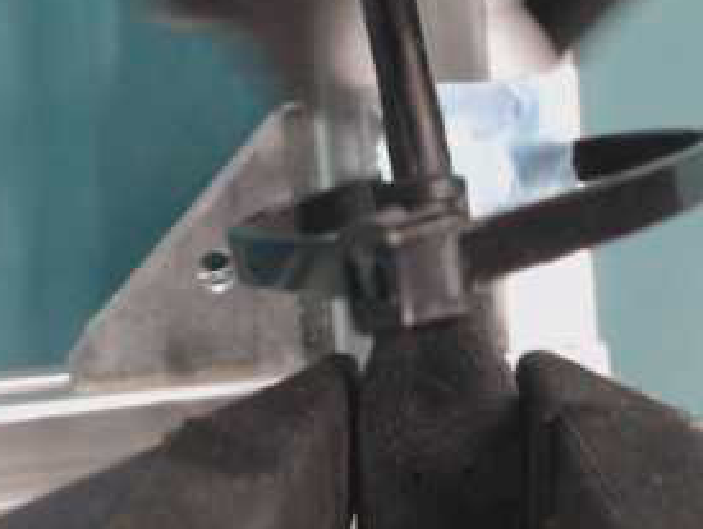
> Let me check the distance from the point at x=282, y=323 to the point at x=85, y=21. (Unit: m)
about 0.048 m
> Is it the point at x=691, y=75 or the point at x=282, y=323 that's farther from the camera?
the point at x=691, y=75
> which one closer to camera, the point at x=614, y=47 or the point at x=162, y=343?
the point at x=162, y=343
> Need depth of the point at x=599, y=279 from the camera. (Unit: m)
about 0.211 m
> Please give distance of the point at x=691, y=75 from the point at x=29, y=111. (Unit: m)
about 0.084 m
